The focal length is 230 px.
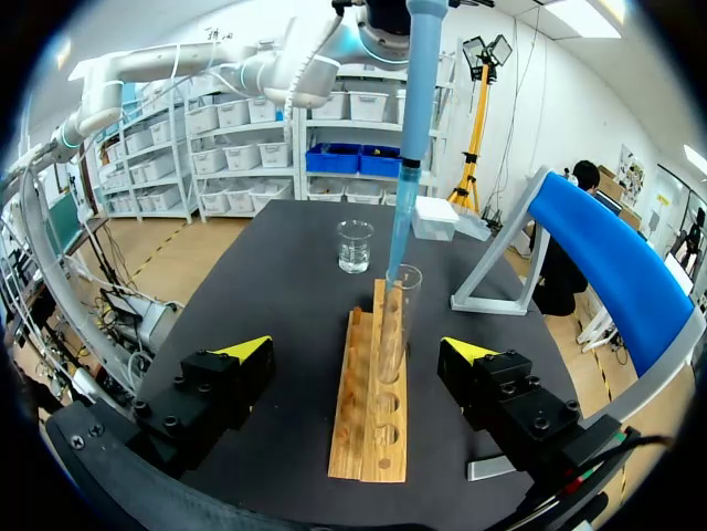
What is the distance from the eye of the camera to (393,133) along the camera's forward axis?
2.05 meters

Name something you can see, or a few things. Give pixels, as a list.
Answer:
- tube (394, 321)

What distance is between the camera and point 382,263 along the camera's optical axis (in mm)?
476

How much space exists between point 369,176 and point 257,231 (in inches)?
53.77

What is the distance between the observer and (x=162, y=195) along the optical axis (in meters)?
1.96

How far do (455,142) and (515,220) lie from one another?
2166mm

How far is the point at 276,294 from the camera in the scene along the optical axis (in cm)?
38.8

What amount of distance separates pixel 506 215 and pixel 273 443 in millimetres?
2966

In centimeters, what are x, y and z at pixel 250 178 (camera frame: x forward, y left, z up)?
(213.8, 111.8, 82.4)

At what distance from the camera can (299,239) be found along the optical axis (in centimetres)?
53.5

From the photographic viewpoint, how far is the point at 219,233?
76.54 inches

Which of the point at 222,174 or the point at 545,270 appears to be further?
the point at 222,174

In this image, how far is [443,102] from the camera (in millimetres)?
1635

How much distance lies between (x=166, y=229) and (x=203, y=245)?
2.779ft

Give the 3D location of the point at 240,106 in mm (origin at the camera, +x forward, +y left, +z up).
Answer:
(1470, 990, 1271)

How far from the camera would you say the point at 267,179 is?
212.7 cm

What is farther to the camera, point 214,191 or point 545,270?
point 214,191

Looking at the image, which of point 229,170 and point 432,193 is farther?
point 432,193
